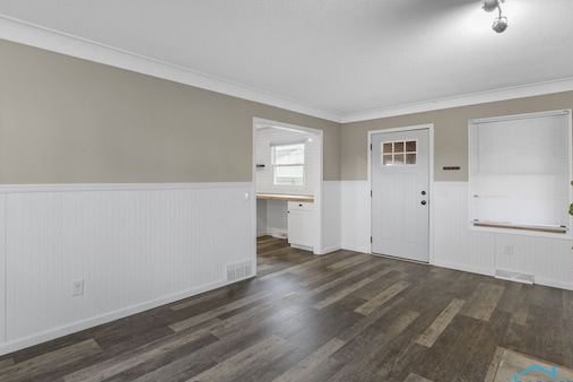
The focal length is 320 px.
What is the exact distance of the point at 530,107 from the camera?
4.17 metres

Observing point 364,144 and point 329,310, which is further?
point 364,144

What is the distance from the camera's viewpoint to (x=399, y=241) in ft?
17.6

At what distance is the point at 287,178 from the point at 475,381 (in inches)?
203

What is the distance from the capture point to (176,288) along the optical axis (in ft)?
11.3

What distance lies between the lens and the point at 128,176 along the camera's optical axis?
3.01m

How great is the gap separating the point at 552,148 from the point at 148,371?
16.4 feet

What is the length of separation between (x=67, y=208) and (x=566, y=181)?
545 cm

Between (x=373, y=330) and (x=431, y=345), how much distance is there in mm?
452

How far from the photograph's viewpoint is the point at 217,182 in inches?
151

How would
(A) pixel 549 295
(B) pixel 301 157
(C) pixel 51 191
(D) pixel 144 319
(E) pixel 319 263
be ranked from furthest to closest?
(B) pixel 301 157 > (E) pixel 319 263 > (A) pixel 549 295 > (D) pixel 144 319 > (C) pixel 51 191

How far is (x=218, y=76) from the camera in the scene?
3.62 meters

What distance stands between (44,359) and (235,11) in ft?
9.48

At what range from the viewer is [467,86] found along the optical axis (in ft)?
13.6

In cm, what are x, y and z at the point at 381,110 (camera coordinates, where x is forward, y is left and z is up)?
(540, -159, 137)

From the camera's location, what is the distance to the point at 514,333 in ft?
9.45

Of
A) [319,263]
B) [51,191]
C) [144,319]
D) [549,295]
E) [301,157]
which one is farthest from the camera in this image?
[301,157]

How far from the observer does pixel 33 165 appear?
245 cm

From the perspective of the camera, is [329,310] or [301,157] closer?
[329,310]

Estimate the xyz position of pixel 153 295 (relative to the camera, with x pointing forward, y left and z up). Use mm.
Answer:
(3247, 1373, -1064)

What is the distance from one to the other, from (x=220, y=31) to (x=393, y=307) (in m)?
3.10

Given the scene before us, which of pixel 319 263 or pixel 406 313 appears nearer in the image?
pixel 406 313

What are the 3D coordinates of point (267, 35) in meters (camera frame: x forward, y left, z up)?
(2.61, 0.17, 1.30)
